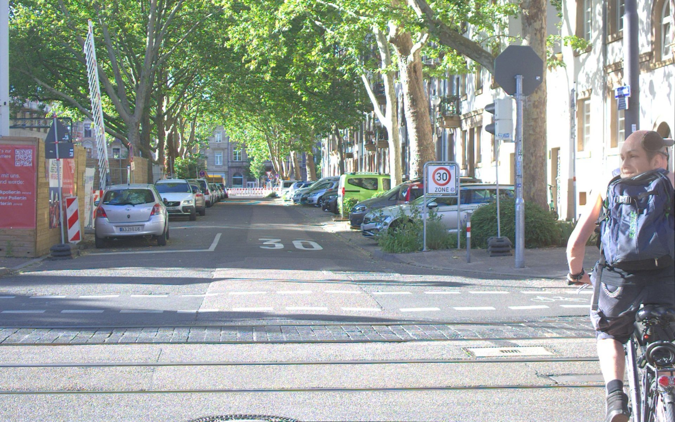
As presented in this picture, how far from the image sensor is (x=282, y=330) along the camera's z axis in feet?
43.0

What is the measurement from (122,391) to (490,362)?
3.37m

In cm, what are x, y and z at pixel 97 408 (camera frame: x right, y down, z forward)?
(-163, 137, 826)

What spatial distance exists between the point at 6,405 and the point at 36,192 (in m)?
17.3

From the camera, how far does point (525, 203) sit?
25207mm

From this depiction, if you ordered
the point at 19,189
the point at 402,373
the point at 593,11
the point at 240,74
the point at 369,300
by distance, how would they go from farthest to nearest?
1. the point at 240,74
2. the point at 593,11
3. the point at 19,189
4. the point at 369,300
5. the point at 402,373

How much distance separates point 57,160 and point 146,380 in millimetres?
17857

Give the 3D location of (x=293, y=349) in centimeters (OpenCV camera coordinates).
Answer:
(-40, 135, 1152)

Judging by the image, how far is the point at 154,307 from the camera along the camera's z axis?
1548 centimetres

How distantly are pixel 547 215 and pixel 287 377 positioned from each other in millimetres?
15710

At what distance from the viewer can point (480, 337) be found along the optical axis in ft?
40.5

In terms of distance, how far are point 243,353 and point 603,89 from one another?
26.6 m

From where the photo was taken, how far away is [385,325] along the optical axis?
13493 mm

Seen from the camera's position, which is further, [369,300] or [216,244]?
[216,244]

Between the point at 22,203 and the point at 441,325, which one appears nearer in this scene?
the point at 441,325

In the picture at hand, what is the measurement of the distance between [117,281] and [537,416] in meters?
12.1

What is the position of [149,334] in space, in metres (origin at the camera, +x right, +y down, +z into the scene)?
(-1.94, 1.32, 12.56)

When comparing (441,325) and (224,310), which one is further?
(224,310)

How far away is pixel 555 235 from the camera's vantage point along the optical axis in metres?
24.7

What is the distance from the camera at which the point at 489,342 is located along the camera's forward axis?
1220 cm

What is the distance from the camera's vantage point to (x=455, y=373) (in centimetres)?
988

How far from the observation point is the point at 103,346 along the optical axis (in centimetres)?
1180

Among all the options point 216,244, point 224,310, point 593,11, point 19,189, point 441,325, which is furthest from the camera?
point 593,11
